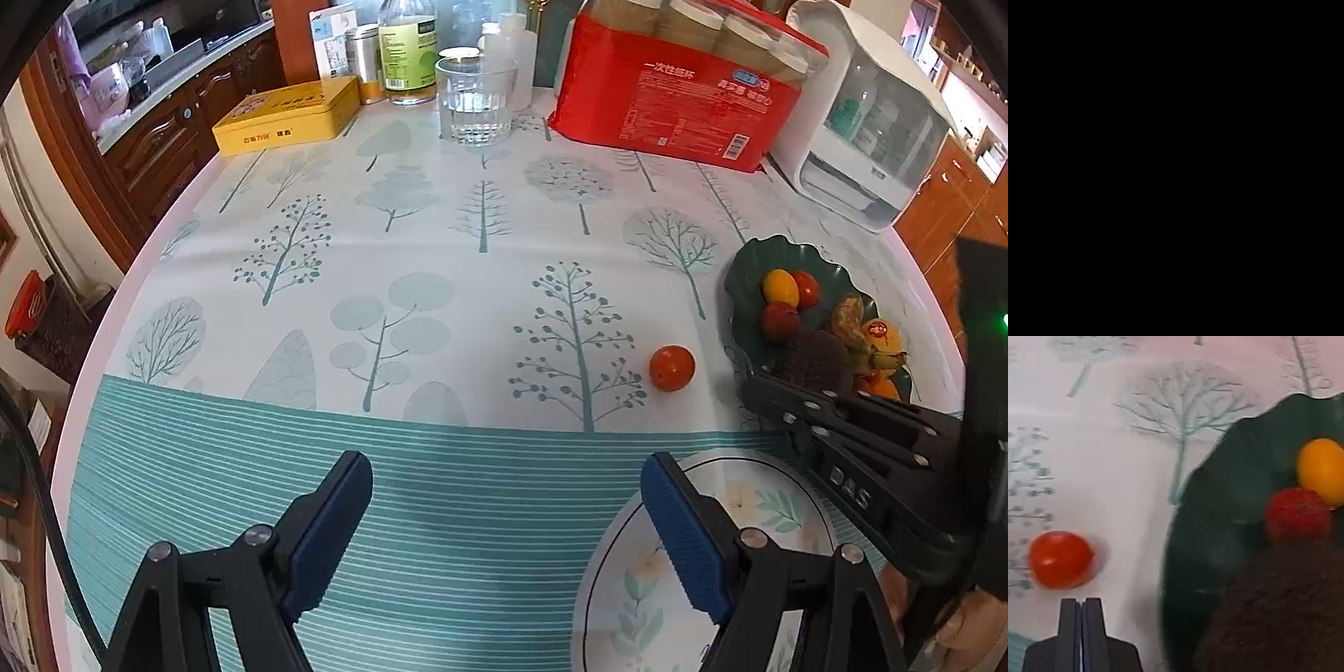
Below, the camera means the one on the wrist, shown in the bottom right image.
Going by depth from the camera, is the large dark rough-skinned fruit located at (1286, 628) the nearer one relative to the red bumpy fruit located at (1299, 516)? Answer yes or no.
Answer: Yes
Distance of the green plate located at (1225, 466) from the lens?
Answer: Approx. 0.189 m
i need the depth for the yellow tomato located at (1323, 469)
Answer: Approx. 0.181 m
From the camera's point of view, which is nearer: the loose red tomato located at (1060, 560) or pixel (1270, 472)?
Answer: The loose red tomato located at (1060, 560)
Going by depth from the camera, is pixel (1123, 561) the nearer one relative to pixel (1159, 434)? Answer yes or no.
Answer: Yes
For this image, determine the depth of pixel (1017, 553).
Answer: Approx. 0.182 m
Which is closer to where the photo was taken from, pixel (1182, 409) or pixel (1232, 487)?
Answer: Pixel (1232, 487)
